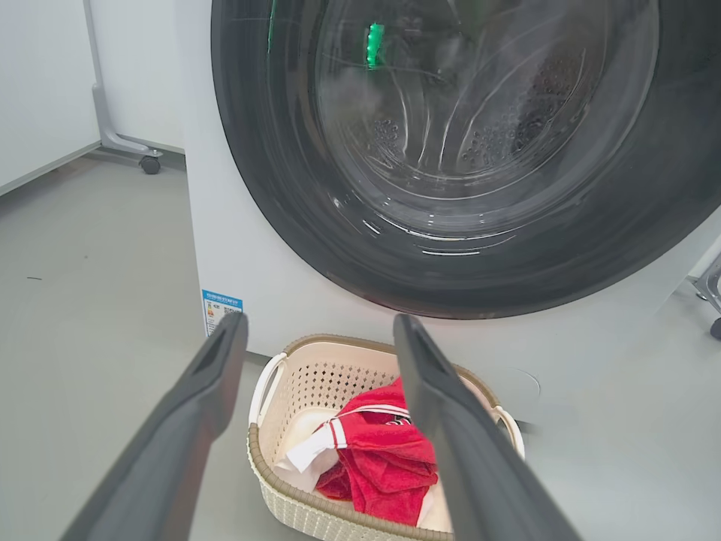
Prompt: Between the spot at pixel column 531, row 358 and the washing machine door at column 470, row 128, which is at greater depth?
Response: The spot at pixel column 531, row 358.

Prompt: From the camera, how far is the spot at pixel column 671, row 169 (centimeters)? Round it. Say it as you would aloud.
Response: Thirty-three centimetres.

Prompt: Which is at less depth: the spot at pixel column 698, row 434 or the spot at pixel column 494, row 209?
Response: The spot at pixel column 494, row 209.

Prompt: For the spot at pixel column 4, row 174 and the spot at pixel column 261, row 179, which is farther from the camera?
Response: The spot at pixel column 4, row 174.

